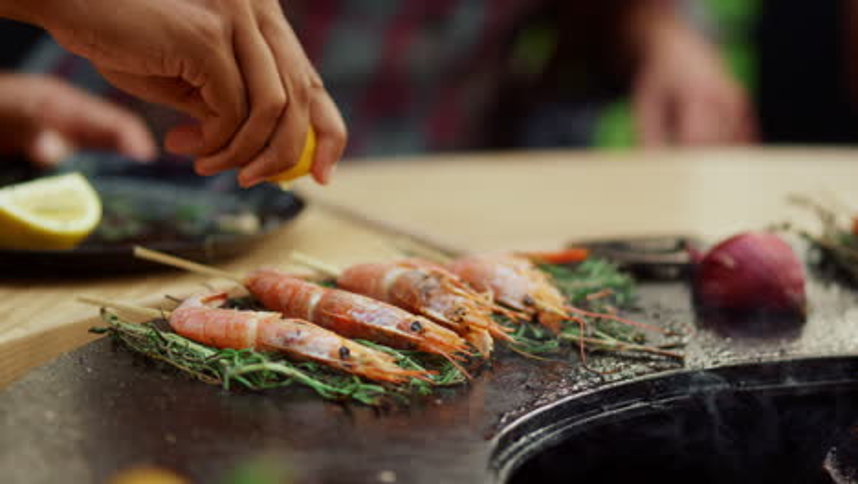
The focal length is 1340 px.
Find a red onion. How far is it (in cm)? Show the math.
Position in the image: (752, 275)
Endpoints: (695, 272), (803, 279)
Span in pixels = sqrt((803 - 695)**2 + (279 - 272)**2) = 108 px
Real span ~ 6.3 cm
Distance from the camera = focal length * real span / span in pixels = 1340 * 6.3 / 108 = 78.2 cm
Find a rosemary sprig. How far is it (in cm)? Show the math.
Position in the image: (237, 365)
Endpoints: (94, 329), (384, 395)
Span in pixels = sqrt((384 - 94)**2 + (395 - 329)**2) = 297 px
Real span ~ 14.3 cm
Distance from the camera = focal length * real span / span in pixels = 1340 * 14.3 / 297 = 64.5 cm
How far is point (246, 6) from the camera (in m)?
0.715
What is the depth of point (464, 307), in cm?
68.4
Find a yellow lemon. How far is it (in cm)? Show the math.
Position in the image: (299, 164)
Endpoints: (281, 186), (314, 132)
Span in pixels = sqrt((314 - 281)**2 + (186 - 132)**2) = 63 px
Real span ~ 3.6 cm
Distance from the camera = focal length * real span / span in pixels = 1340 * 3.6 / 63 = 76.6 cm
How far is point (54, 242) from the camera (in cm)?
81.4
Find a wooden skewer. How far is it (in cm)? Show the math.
Position in the image: (186, 264)
Endpoints: (134, 250), (242, 281)
Span in pixels = sqrt((242 - 134)**2 + (281 - 250)**2) = 112 px
Real span ~ 6.2 cm
Distance from the camera = focal length * real span / span in pixels = 1340 * 6.2 / 112 = 74.2 cm
